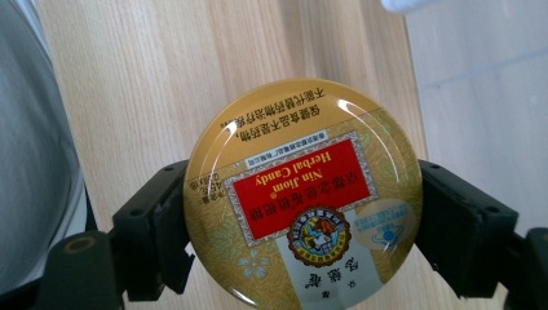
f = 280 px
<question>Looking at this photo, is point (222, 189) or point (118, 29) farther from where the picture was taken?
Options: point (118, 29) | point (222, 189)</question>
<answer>point (118, 29)</answer>
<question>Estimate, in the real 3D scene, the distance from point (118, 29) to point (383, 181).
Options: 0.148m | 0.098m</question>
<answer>0.148m</answer>
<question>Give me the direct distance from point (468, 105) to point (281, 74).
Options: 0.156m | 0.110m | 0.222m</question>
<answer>0.110m</answer>
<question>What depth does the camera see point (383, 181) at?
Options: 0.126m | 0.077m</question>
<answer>0.077m</answer>
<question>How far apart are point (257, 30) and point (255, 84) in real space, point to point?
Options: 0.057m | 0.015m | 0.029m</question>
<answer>0.029m</answer>
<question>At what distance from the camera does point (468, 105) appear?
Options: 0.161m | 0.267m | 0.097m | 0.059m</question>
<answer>0.161m</answer>
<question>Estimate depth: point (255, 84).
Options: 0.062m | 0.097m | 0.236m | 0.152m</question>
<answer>0.152m</answer>
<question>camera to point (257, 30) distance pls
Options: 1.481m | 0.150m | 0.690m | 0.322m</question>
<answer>0.150m</answer>
